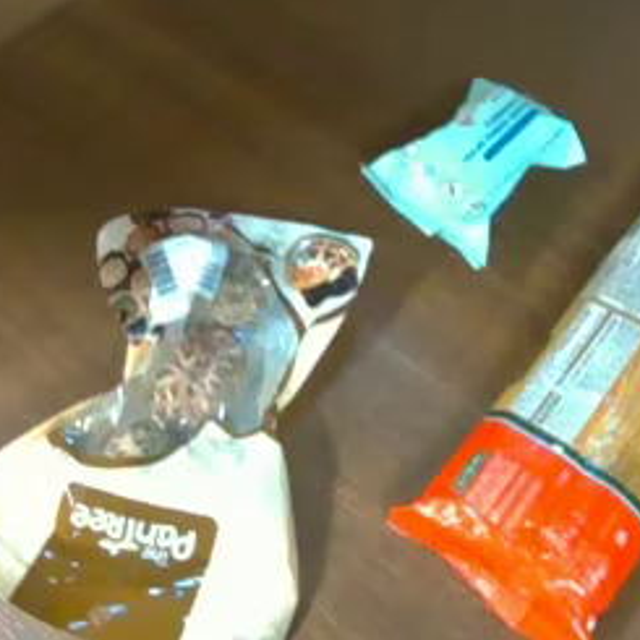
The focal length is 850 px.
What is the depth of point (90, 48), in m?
0.568
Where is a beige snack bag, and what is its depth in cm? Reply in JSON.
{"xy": [116, 523], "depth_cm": 35.6}
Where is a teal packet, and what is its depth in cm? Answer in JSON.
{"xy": [448, 176], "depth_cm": 44.2}
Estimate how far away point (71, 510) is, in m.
0.357
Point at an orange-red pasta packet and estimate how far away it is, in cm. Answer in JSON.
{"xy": [544, 500], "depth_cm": 35.5}
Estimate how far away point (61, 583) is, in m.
0.340
